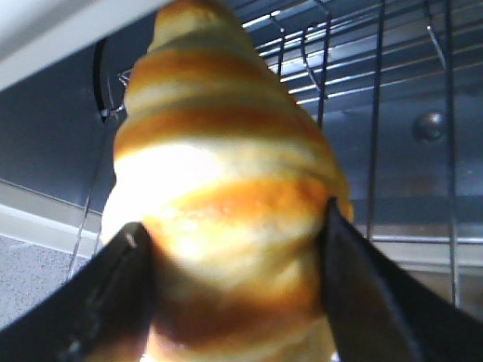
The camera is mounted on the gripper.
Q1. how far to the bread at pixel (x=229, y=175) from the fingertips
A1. 2.8 centimetres

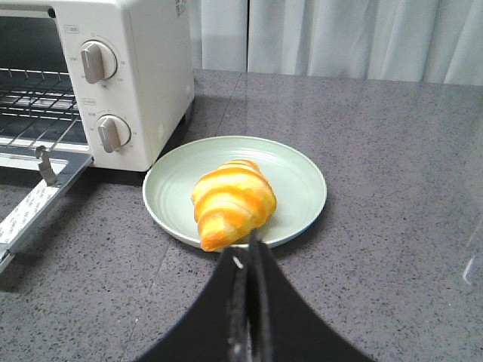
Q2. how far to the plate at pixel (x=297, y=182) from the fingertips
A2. 32.2 centimetres

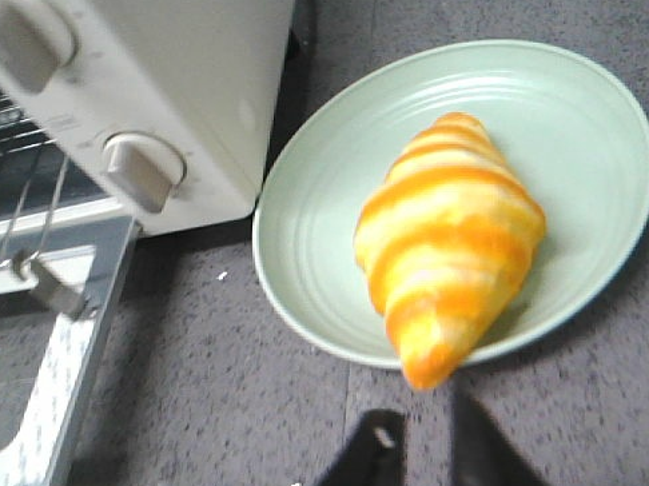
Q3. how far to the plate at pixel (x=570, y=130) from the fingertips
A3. 25.2 centimetres

